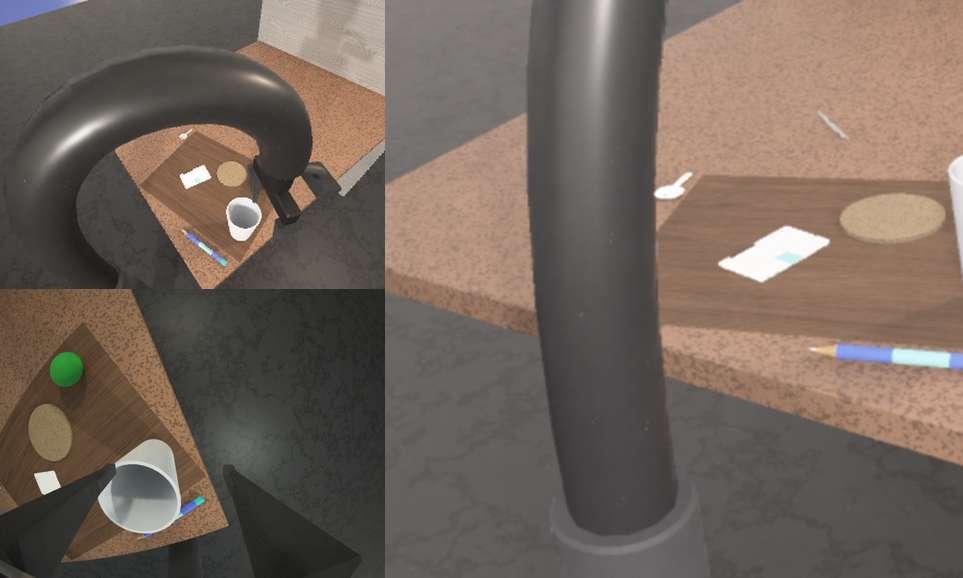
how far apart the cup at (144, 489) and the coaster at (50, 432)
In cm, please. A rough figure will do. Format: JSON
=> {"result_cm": 17}
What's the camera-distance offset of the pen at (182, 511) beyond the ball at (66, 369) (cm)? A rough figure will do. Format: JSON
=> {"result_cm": 8}
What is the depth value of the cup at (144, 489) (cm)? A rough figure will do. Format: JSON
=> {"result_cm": 23}
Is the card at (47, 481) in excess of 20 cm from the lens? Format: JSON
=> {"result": true}
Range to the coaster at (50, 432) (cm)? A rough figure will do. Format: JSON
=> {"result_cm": 25}
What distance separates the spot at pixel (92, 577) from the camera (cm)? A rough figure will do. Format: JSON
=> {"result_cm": 117}
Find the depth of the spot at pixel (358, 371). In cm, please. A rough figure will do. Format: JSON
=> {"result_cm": 88}
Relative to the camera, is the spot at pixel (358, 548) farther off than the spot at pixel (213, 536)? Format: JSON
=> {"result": true}
